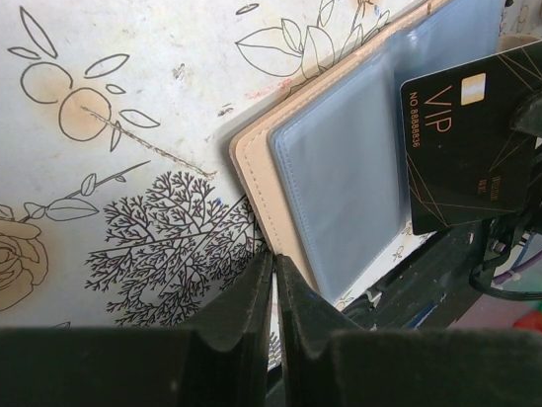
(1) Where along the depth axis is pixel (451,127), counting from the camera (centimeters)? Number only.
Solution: 15.7
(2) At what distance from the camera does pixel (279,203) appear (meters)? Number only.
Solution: 0.134
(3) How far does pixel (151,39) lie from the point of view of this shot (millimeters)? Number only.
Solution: 95
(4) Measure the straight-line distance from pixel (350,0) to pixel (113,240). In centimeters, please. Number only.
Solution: 10.8
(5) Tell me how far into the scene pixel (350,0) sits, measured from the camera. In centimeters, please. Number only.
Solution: 13.1
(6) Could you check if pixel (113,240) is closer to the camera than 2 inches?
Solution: nope
